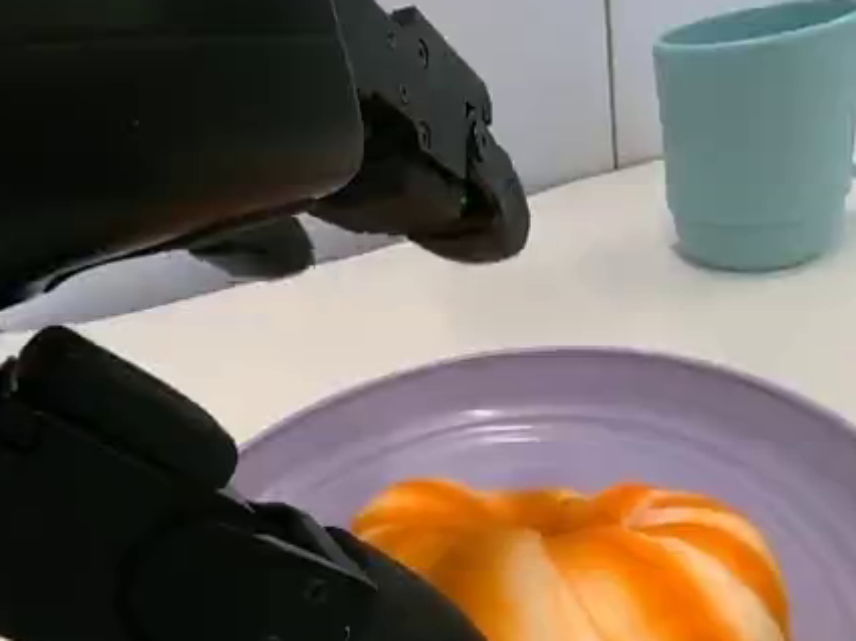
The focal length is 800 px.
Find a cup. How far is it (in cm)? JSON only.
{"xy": [758, 85], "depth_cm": 28.9}
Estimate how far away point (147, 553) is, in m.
0.09
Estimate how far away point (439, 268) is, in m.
0.41
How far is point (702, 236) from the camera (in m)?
0.34
